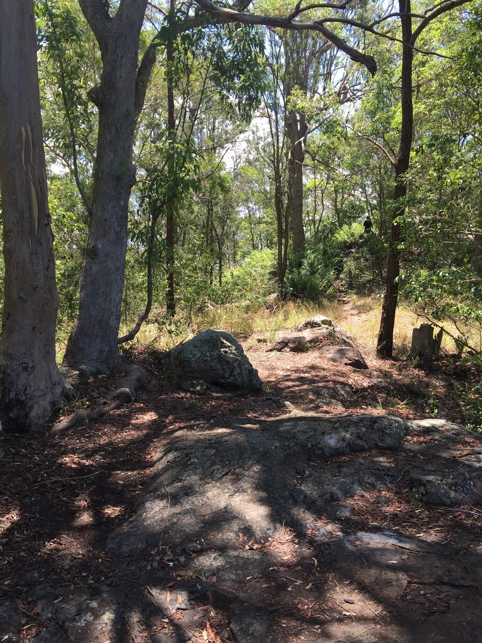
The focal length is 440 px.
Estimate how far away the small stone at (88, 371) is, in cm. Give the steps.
Edge pixels: (78, 370), (98, 370)
True size ≈ 24.7 cm
Size in pixels = 98 - 78 = 20 px
Distance from the camera = focal length · true size / size in pixels = 440 · 24.7 / 20 = 543.4 cm
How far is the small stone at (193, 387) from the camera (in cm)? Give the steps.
Edge pixels: (180, 386), (206, 386)
True size ≈ 36.0 cm
Size in pixels = 206 - 180 = 26 px
Distance from the camera = focal length · true size / size in pixels = 440 · 36.0 / 26 = 609.2 cm
